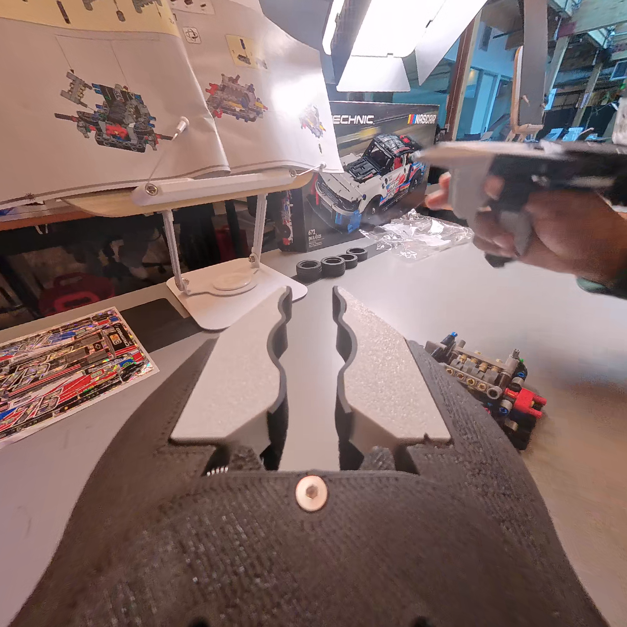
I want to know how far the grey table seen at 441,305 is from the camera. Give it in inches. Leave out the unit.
14.3
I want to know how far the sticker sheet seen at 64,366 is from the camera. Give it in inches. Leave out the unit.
11.3
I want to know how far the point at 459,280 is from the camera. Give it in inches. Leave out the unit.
16.7
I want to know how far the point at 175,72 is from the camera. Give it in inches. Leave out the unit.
10.9
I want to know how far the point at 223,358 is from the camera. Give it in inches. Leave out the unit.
3.4
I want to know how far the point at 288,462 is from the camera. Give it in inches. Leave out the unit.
7.5
